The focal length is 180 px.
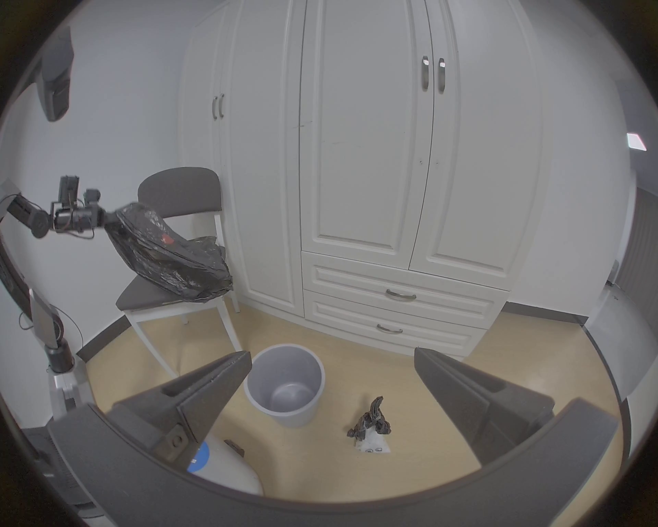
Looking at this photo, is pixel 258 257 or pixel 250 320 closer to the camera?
pixel 258 257

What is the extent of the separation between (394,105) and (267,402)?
3.326 ft

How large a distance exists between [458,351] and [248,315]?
3.567ft

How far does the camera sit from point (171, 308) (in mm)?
422

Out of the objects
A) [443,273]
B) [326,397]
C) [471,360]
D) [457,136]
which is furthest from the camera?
[471,360]

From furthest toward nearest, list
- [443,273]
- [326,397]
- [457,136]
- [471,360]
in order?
1. [471,360]
2. [326,397]
3. [443,273]
4. [457,136]

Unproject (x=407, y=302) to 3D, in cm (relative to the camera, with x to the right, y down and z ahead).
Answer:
(28.7, 14.3, 61.6)

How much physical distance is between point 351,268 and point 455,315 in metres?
0.435

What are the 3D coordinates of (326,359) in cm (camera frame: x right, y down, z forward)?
(-1.5, 42.6, 73.5)

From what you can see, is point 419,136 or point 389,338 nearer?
point 419,136

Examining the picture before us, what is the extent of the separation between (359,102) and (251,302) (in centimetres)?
104.9

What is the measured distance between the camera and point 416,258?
0.541 meters

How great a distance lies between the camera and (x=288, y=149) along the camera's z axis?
1.726 feet

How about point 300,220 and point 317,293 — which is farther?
point 317,293

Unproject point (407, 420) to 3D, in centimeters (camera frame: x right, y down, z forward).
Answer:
(28.5, 57.1, 48.4)

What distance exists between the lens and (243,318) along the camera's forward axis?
92.5 cm

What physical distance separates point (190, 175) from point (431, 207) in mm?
914

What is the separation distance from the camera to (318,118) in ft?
1.476

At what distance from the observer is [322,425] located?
48.1 cm

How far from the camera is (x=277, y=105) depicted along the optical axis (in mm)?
464

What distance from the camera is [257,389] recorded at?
46.0cm

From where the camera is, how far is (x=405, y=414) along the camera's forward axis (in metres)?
0.506

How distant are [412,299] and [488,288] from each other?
27.8 centimetres
